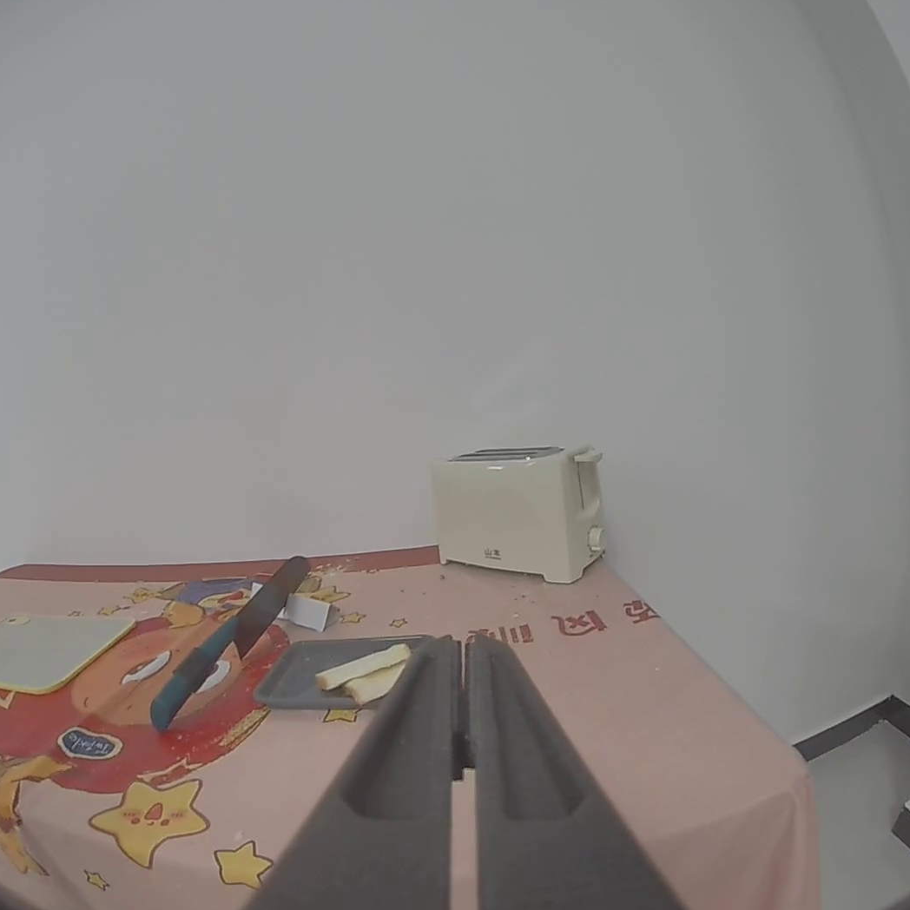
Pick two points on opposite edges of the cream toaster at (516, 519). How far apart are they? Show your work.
Real span: about 16.4 cm
Endpoints: (515, 448), (518, 570)
Span in the image = sqrt((518 - 515)^2 + (570 - 448)^2) = 122 px
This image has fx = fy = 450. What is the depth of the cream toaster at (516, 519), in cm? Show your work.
Distance = focal length * real span / span in the image = 450 * 16.4 / 122 = 60.5 cm
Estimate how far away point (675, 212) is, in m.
0.768
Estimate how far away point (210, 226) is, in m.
0.747
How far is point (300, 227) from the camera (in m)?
0.752
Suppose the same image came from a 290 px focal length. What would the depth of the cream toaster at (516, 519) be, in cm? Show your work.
Distance = focal length * real span / span in the image = 290 * 16.4 / 122 = 39.0 cm
